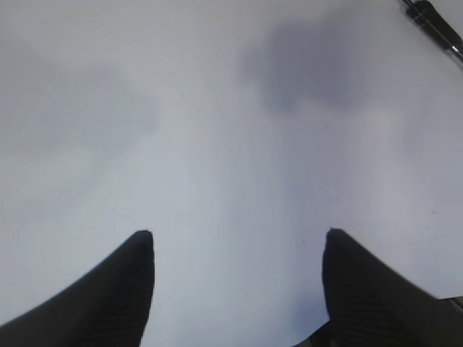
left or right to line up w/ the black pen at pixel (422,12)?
Right.
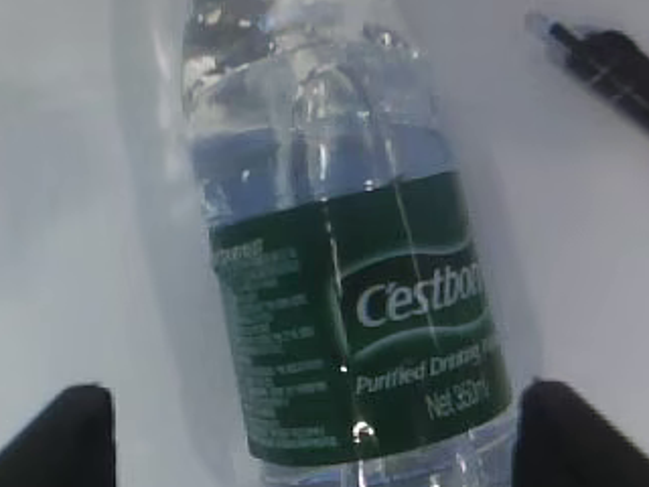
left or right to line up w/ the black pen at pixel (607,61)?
Right.
